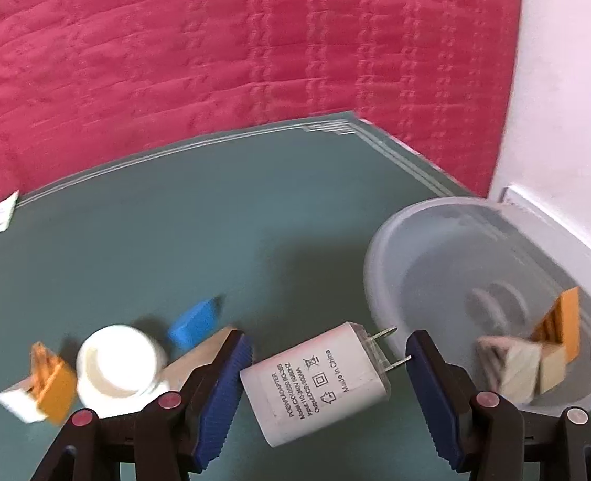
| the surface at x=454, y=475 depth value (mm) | 131 |
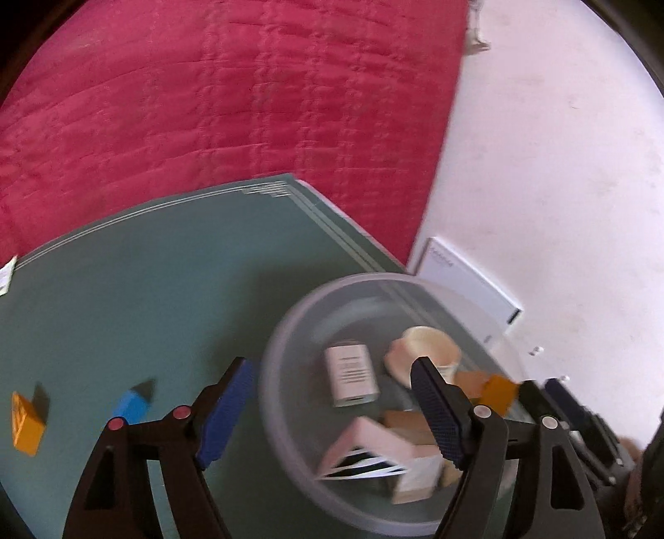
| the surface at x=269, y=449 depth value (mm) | 149 |
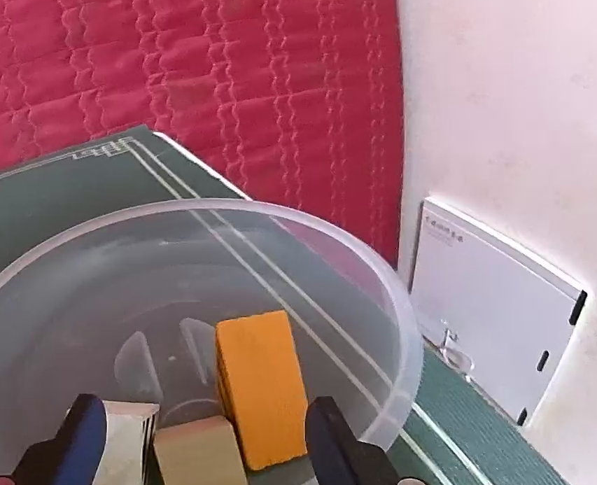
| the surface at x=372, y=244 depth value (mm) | 930 |
